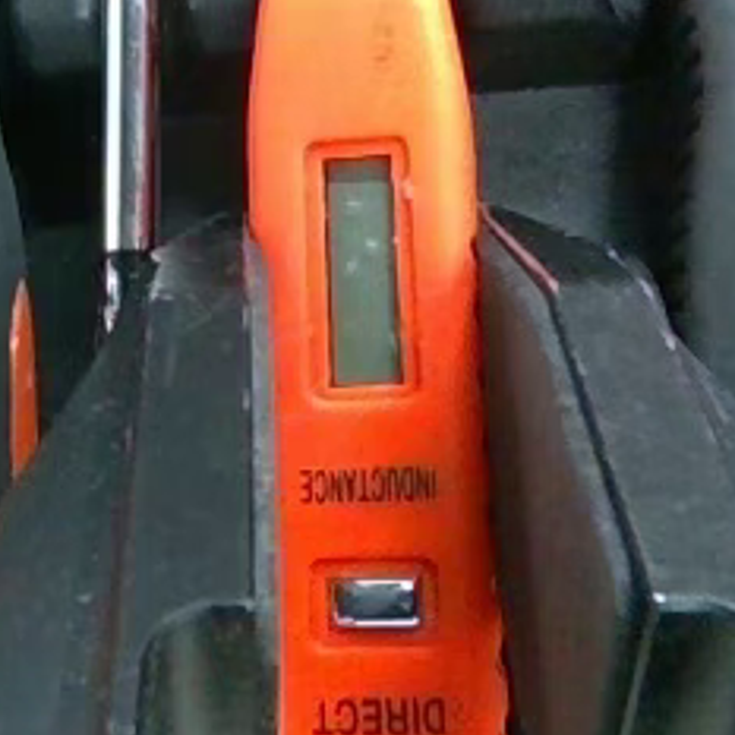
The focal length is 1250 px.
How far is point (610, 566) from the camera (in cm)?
6.2
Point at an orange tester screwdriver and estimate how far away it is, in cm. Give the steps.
Pixel: (351, 216)
Edge pixels: (251, 174), (472, 166)
Size in the image = √((472 − 251)² + (174 − 166)²) = 221 px
Physical size ≈ 1.6 cm
Distance from the camera = focal length × physical size ÷ size in the image = 1250 × 1.6 ÷ 221 = 9.0 cm
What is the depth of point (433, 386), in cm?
8.8
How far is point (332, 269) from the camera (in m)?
0.091
